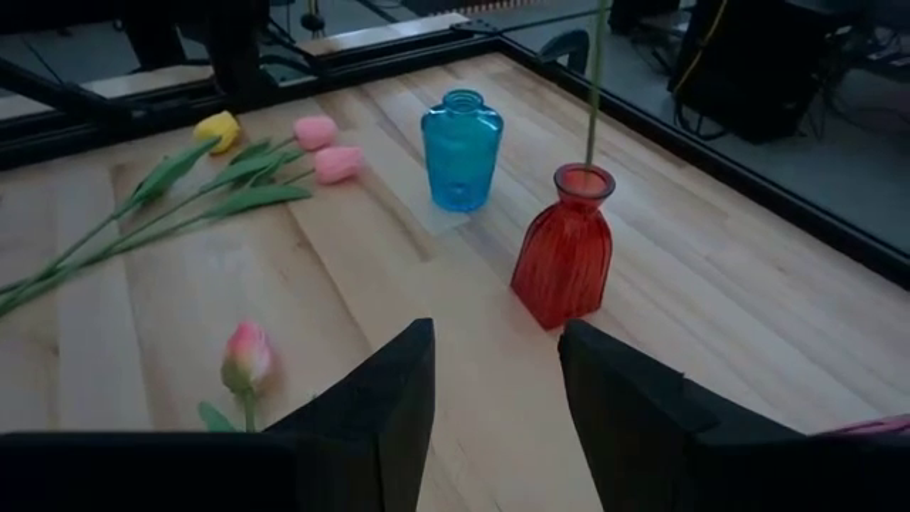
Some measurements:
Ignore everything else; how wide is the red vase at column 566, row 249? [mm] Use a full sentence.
The width of the red vase at column 566, row 249 is 57 mm.
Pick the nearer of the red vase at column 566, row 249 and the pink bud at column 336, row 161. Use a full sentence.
In the comparison between the red vase at column 566, row 249 and the pink bud at column 336, row 161, the closer to the camera is the red vase.
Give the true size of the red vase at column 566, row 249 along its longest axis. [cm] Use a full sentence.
At full length, the red vase at column 566, row 249 measures close to 11.8 cm.
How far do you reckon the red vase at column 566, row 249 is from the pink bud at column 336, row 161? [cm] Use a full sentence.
Measured point to point, the red vase at column 566, row 249 and the pink bud at column 336, row 161 are 25.3 cm apart.
